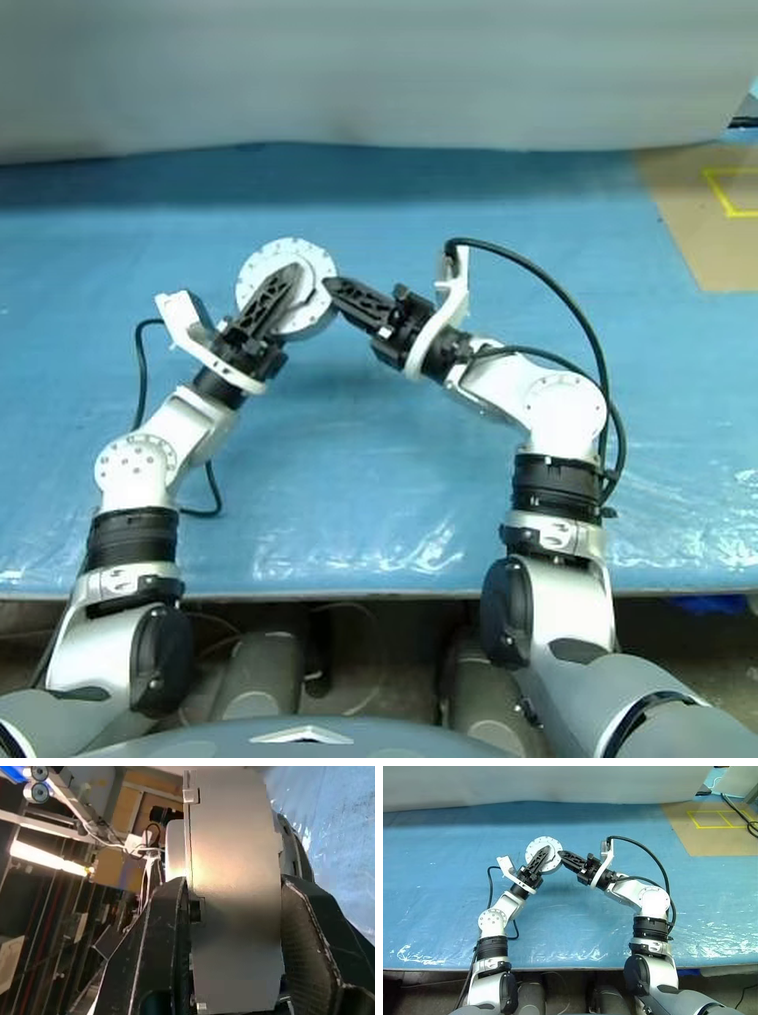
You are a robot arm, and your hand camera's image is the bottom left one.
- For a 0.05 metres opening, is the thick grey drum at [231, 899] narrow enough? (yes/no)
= yes
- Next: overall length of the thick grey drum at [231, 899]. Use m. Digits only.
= 0.074
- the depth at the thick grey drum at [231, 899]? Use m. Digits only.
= 0.090
